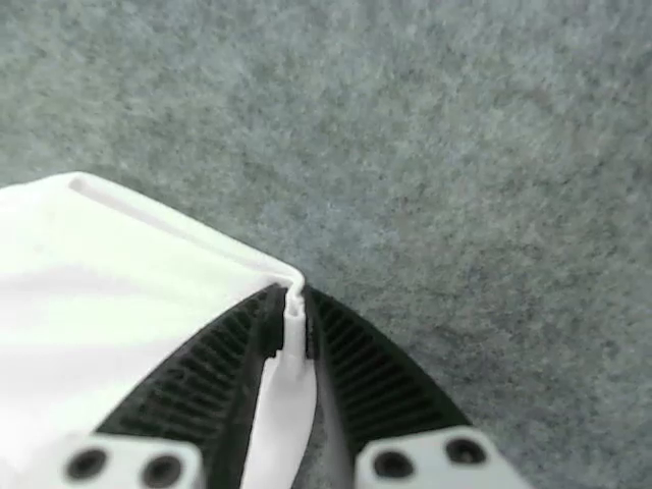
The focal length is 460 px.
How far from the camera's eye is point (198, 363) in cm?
9.5

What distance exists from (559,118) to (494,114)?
0.049 feet

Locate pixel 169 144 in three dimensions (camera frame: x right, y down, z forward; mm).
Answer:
(-36, -22, 110)

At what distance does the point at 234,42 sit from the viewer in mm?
105

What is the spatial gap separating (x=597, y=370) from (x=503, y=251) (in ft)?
0.141

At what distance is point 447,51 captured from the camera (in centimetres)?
10.4

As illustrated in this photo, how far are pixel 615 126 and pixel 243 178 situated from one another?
0.088m

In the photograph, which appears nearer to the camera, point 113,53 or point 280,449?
point 113,53

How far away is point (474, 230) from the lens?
0.376 feet

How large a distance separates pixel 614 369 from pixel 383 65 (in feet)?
0.326

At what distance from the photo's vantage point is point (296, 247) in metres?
0.116

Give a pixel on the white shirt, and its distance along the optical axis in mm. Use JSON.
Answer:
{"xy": [123, 295], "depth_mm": 116}

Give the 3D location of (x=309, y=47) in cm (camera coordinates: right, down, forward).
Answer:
(-0.2, -4.3, 10.5)

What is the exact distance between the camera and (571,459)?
0.429 feet

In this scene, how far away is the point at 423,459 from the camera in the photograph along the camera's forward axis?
0.240ft

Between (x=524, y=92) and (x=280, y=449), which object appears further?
(x=280, y=449)

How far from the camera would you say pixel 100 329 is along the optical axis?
0.385 feet
